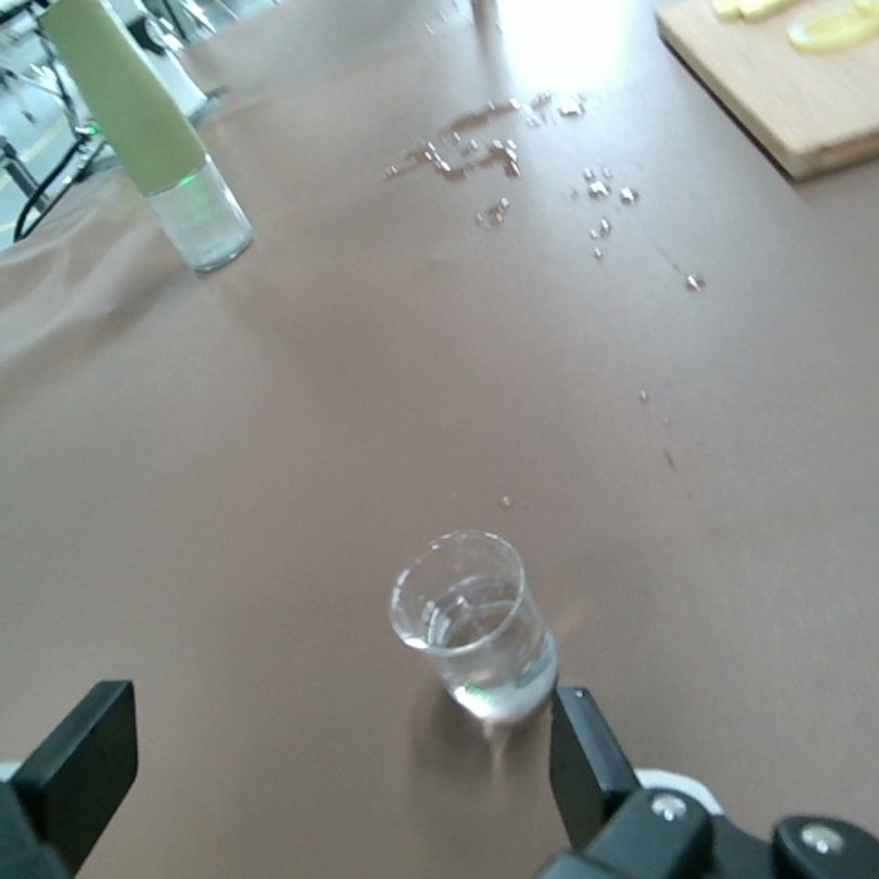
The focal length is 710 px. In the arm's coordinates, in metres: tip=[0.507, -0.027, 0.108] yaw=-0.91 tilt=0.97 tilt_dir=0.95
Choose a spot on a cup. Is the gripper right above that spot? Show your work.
Cup: pixel (462, 608)
Going straight down, the gripper lands at: (495, 841)
Gap right in the image ≈ -0.003 m
Gap up in the image ≈ 0.090 m
Image right, in the arm's axes = (cos(yaw), sin(yaw)) = (cos(-0.91), sin(-0.91)) = (0.614, -0.790)
Image up, in the arm's axes = (-sin(yaw), cos(yaw)) = (0.790, 0.614)
Move = gap right × image right + gap up × image up = -0.003 × (0.614, -0.790) + 0.090 × (0.790, 0.614) = (0.069, 0.058) m
New position = tip + move = (0.507, -0.027) + (0.069, 0.058) = (0.576, 0.031) m
Distance to move = √(0.069² + 0.058²) = 0.090 m
Lined up (within 0.02 m)? 0.090 ≥ 0.02, so no
